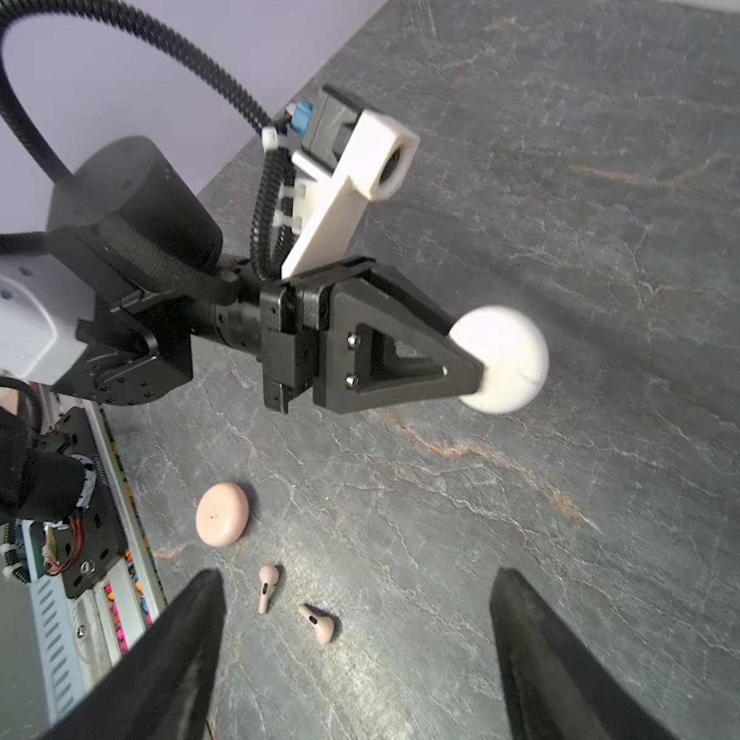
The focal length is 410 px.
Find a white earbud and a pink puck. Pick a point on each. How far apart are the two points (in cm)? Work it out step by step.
White earbud: pixel (269, 574), depth: about 32.7 cm
Pink puck: pixel (224, 502), depth: about 35.6 cm
Difference in the image plane: about 6.3 cm
Depth difference = 35.6 - 32.7 = 2.9 cm
Straight-line distance = sqrt(difference in the image plane^2 + depth difference^2) = sqrt(6.3^2 + 2.9^2) = 6.9 cm
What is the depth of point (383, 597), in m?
0.30
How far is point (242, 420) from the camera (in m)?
0.41
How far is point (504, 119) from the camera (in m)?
0.42
